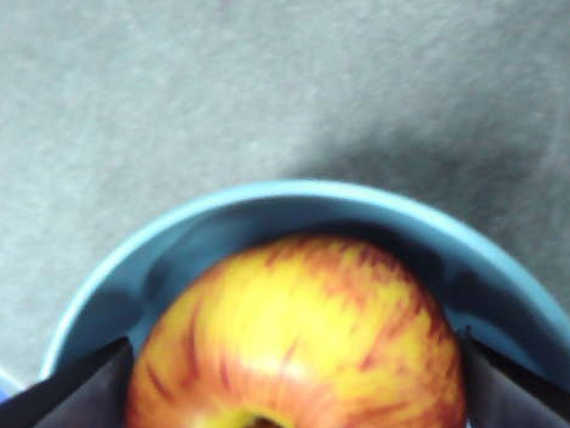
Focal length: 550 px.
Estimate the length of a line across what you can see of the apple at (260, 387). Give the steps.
True size: about 6.7 cm
Endpoints: (129, 387), (462, 387)
Size in pixels = 462 - 129 = 333 px
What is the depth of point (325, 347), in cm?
9.7
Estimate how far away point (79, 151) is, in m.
0.179
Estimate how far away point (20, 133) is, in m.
0.183
